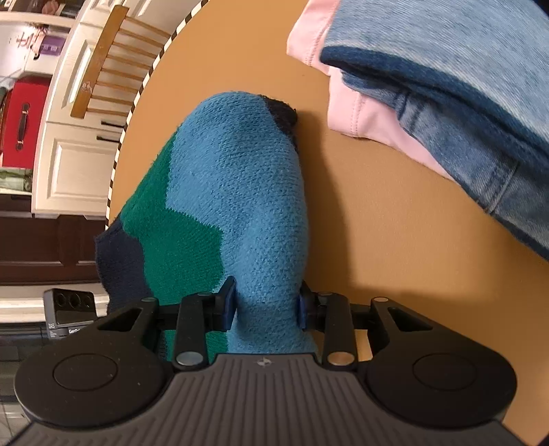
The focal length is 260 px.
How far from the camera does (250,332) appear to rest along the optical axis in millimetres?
112

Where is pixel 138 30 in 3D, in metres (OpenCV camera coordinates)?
(-0.490, -0.737, 0.636)

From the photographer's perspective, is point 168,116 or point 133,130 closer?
point 168,116

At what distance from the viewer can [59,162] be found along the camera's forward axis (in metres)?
0.807

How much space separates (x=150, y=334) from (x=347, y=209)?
11.6cm

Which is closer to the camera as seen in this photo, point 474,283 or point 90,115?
point 474,283

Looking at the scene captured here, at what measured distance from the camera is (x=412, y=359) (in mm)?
53

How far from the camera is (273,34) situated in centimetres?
18.3

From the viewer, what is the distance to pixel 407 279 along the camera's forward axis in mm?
116

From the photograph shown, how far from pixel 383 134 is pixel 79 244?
209.2 cm

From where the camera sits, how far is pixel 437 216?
107 millimetres

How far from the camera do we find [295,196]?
0.124m

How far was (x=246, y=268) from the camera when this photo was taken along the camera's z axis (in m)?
0.119

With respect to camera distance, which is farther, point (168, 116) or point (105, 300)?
point (105, 300)

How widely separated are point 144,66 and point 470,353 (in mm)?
1121

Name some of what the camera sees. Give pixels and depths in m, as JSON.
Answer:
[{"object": "table", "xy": [377, 213], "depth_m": 0.128}, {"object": "pink garment", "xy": [350, 103], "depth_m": 0.116}, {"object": "wooden chair", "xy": [106, 62], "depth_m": 0.655}]

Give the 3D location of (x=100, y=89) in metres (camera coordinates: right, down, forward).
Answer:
(-0.650, -0.535, 0.705)

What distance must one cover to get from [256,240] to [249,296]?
2.6 centimetres
